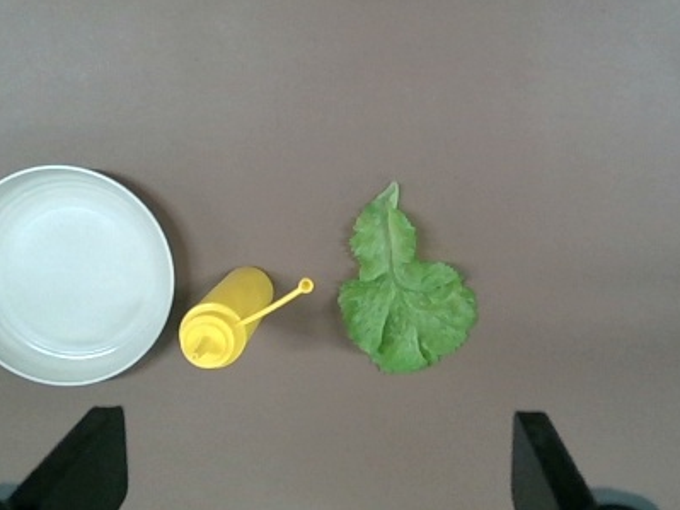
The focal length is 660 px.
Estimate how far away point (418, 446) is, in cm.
62.0
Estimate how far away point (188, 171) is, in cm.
59.6
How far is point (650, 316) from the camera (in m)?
0.61
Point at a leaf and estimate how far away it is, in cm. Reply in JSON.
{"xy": [408, 307], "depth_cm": 59.5}
